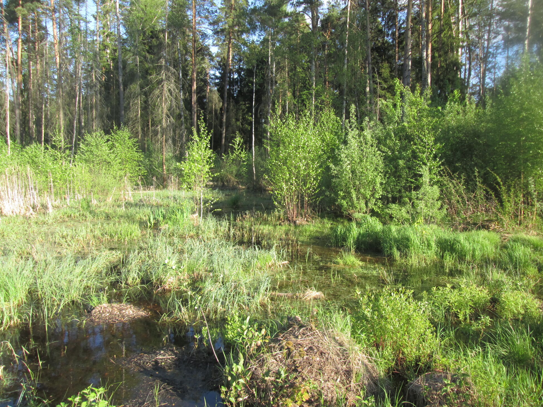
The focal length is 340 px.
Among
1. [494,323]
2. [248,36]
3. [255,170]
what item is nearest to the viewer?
[494,323]

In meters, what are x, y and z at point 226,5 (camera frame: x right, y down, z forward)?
(-3.55, -15.54, 26.70)

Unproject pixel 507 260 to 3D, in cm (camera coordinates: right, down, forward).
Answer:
(475, 115, 684)

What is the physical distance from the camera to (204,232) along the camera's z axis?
34.1ft

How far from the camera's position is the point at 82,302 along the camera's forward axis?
583 cm

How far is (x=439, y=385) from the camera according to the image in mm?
2986

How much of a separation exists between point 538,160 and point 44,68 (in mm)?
31373

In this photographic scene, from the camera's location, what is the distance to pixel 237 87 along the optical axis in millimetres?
34612

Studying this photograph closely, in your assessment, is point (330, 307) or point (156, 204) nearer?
point (330, 307)

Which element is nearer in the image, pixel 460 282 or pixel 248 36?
pixel 460 282

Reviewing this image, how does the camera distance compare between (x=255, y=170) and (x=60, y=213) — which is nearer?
(x=60, y=213)

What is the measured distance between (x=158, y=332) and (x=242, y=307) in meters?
1.28

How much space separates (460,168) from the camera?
10.7 metres

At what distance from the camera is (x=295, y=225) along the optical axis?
11842mm

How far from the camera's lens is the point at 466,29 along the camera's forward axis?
20510mm

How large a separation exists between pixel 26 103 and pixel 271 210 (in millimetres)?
31615

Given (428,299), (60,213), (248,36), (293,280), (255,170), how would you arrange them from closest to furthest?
(428,299) < (293,280) < (60,213) < (255,170) < (248,36)

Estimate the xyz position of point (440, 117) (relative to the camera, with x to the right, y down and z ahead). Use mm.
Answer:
(5548, -2824, 11148)

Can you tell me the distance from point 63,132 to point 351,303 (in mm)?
29049

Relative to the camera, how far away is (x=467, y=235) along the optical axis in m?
8.23

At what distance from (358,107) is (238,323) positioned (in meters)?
21.7

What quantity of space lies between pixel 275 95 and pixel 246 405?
2332 centimetres

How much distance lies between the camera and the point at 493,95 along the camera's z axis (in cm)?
1858
